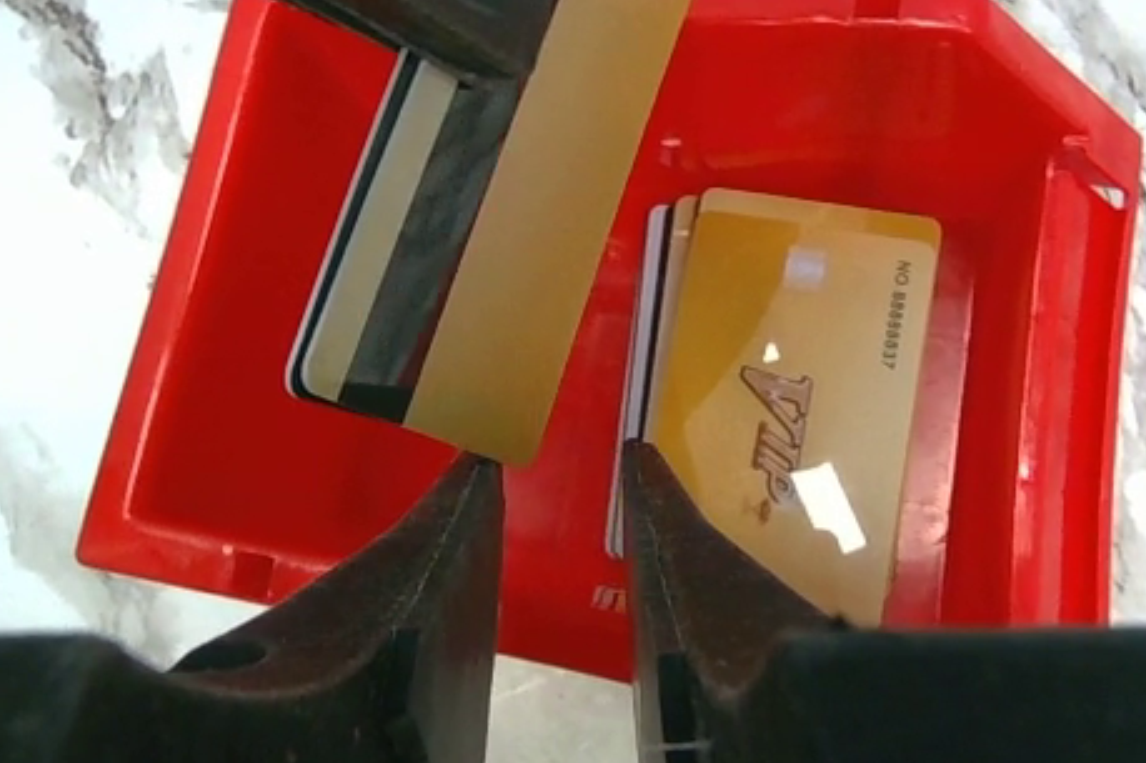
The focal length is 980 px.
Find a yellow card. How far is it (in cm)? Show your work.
Pixel: (789, 381)
Edge pixels: (657, 386), (909, 423)
Size in the image = sqrt((909 - 657)^2 + (423 - 386)^2) = 255 px
True size ≈ 5.5 cm
Depth = focal length * true size / size in the image = 980 * 5.5 / 255 = 21.1 cm
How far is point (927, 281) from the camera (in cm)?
21.5
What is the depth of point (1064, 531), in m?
0.176
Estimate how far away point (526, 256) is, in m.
0.130
